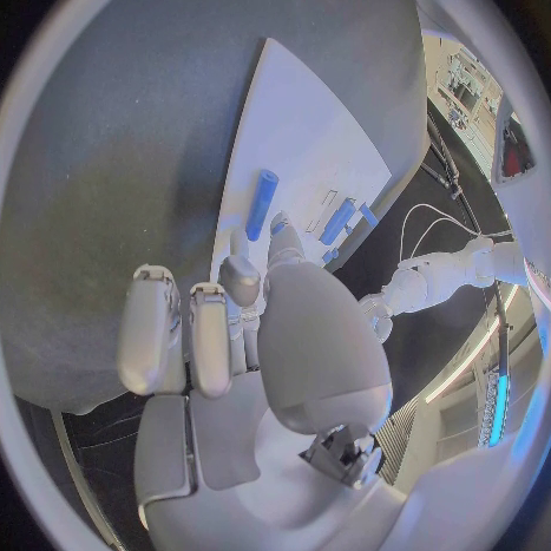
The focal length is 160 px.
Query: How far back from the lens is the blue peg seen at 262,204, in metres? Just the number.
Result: 0.111
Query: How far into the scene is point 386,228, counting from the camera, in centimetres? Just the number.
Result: 66.1
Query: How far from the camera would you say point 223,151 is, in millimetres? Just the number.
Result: 82
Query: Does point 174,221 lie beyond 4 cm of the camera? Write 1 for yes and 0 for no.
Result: 1
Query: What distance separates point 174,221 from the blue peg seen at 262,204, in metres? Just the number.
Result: 0.063
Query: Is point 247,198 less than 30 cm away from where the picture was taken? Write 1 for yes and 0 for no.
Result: 1
